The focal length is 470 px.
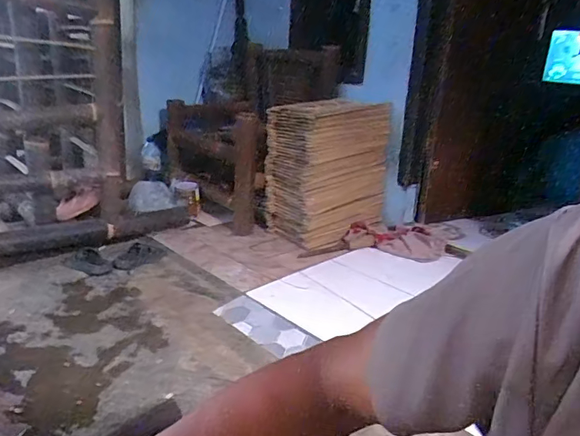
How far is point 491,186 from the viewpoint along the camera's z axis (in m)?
2.101

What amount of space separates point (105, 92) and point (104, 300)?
0.787 m

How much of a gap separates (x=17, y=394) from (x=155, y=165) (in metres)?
1.191

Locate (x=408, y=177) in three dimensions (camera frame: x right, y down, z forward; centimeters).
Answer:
(49.6, -16.9, 195.1)

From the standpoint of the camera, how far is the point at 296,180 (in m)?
1.676

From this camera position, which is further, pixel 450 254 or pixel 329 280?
pixel 450 254

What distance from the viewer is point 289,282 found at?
1.509m

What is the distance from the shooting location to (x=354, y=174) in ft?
5.863

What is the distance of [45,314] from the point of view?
1.352m

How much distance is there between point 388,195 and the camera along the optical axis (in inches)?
74.51

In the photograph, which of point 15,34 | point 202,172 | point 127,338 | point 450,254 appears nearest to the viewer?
point 127,338

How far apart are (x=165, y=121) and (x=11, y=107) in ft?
1.974

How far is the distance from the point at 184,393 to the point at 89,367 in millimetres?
273

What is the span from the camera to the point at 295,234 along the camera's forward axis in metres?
1.740

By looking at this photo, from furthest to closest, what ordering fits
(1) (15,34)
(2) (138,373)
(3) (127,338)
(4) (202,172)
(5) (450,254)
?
(4) (202,172), (5) (450,254), (1) (15,34), (3) (127,338), (2) (138,373)

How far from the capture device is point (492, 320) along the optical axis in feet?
0.805

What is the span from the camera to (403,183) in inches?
75.79

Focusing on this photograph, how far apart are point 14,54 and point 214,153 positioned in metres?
0.766

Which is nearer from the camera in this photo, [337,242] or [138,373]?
[138,373]

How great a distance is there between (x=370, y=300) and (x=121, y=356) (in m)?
0.720

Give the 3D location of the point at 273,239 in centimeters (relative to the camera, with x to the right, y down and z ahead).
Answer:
(-6.3, 8.1, 178.5)

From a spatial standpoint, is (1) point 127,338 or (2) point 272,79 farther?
(2) point 272,79

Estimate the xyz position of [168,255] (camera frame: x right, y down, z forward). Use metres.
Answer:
(-0.432, 0.133, 1.668)
